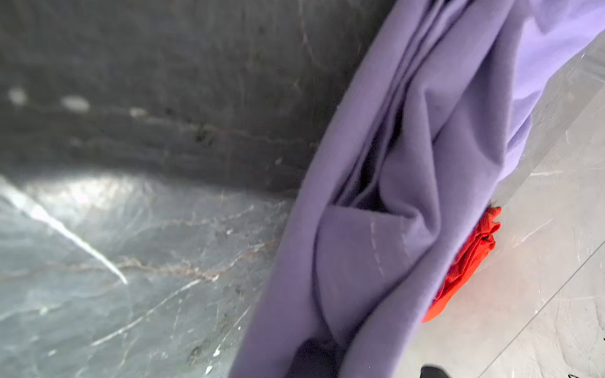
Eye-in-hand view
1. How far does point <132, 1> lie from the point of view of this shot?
Approx. 0.057 m
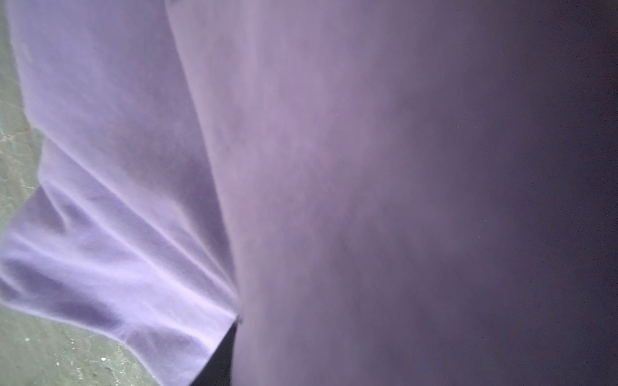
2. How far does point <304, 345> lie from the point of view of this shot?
Approx. 0.086 m
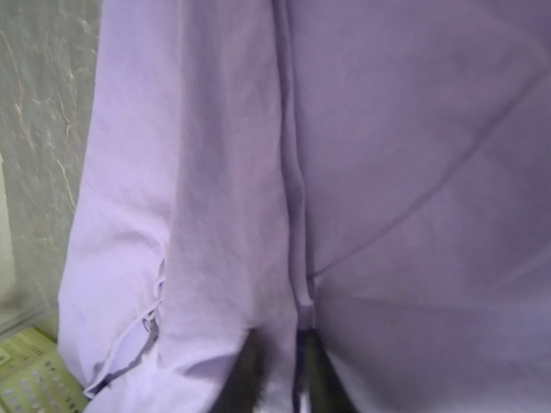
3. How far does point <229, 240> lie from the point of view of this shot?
Approx. 0.097 m
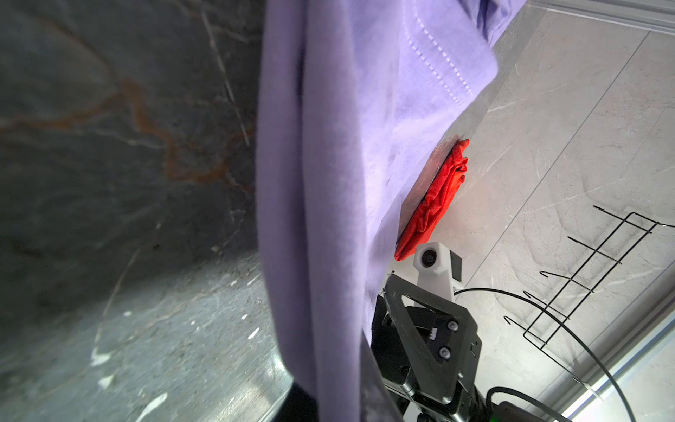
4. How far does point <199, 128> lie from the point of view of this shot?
Approx. 0.058 m
